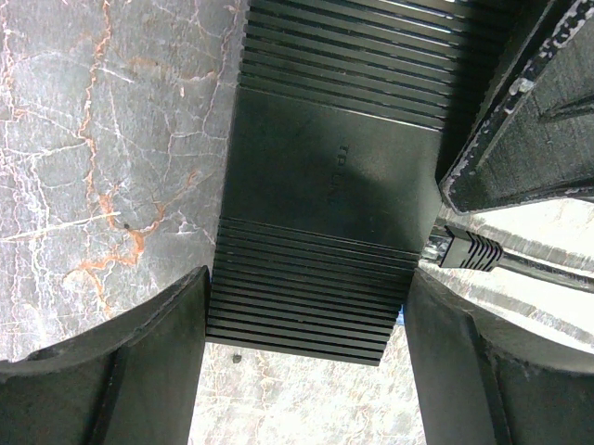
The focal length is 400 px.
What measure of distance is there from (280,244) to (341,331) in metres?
0.040

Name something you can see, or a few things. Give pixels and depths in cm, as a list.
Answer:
- black plug (466, 250): 14.0 cm
- black switch (323, 176): 11.5 cm

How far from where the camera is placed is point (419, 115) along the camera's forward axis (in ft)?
0.350

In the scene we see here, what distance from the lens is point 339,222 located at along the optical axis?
0.399ft

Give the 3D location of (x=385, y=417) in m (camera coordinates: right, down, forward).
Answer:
(0.046, 0.101, 0.204)

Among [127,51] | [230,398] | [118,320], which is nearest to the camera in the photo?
[118,320]

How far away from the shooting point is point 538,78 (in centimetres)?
8.0

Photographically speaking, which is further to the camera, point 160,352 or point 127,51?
point 127,51

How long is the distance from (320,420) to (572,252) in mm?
142

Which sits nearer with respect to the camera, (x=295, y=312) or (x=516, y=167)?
(x=516, y=167)

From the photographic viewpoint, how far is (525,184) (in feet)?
0.325

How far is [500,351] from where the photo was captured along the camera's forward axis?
7.2 centimetres

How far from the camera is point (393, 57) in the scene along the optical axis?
0.100m

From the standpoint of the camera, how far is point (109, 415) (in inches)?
2.88

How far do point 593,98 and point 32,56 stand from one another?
152mm

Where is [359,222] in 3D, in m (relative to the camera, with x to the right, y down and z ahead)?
(0.019, 0.000, 0.121)

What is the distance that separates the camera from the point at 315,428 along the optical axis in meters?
0.208

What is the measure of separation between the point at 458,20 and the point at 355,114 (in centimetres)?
3.3
